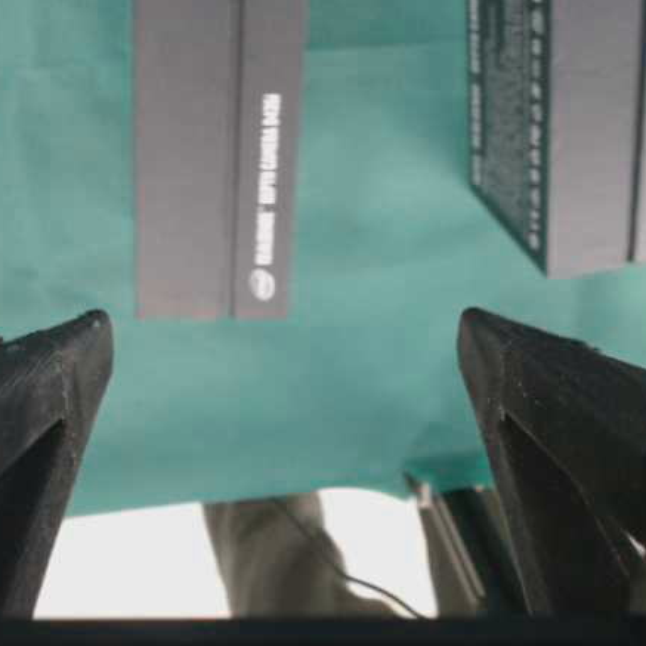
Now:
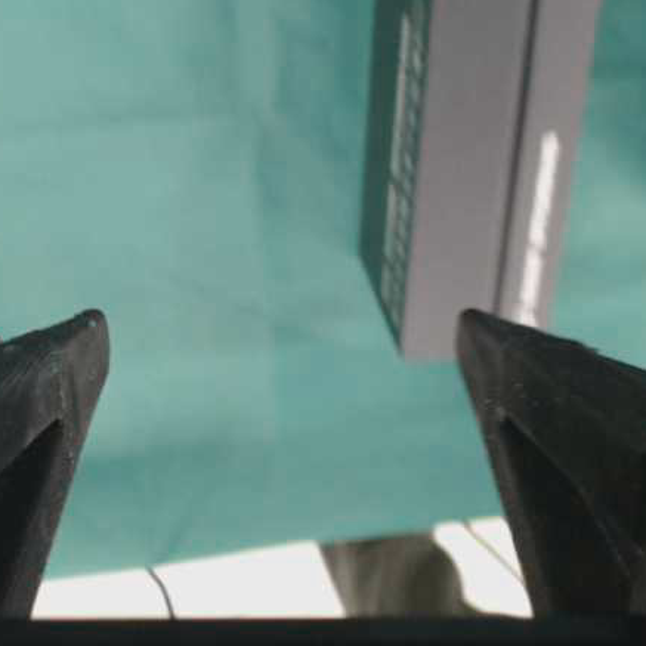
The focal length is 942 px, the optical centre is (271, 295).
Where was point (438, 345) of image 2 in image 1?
[174, 310]
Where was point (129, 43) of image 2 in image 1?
out of view
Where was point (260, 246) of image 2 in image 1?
[31, 208]
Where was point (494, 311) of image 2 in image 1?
[231, 276]
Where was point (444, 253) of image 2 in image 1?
[171, 215]
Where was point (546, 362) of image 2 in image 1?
on the gripper
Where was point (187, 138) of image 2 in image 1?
out of view
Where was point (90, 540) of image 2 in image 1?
out of view
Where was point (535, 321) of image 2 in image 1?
[274, 288]
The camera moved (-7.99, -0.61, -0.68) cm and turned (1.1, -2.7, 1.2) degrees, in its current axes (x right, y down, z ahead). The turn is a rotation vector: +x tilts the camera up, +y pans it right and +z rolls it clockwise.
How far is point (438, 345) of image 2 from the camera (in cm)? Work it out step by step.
Match in image 1: (174, 310)
Lens distortion: small
Corrected for the turn = (174, 310) rotated by (-1.1, 2.7, -1.2) degrees = (219, 330)
Disparity in x = 219 - 438 = -219 px
Pixels from centre = 219 - 271 = -52 px
Depth = (focal length * move right - pixels from centre * move ahead) / disparity = (942 * (-7.99) - (-52) * (-0.68)) / (-219) = (-7526.58 - 35.36) / (-219) = -7561.94 / (-219) = 34.5 cm
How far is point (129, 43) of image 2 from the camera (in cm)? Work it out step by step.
Match in image 1: out of view, so can't triangulate
Depth by eye: about 37.0 cm
